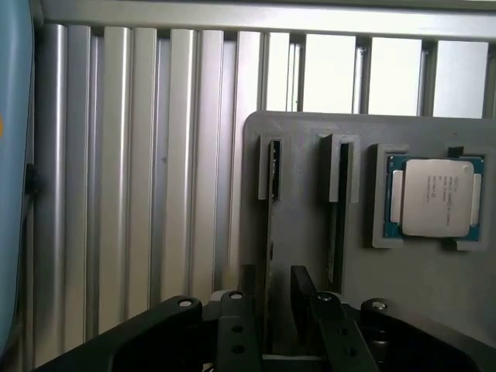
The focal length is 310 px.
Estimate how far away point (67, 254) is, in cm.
19.0
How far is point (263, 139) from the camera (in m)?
0.162
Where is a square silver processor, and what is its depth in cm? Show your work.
Location: (438, 185)
Edges: (435, 236), (440, 160)
Apparent span = √((440 − 435)² + (236 − 160)²) = 76 px
Actual span ≈ 4.2 cm
Depth = focal length × actual span ÷ apparent span = 310 × 4.2 ÷ 76 = 17.1 cm
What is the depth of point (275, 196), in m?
0.159
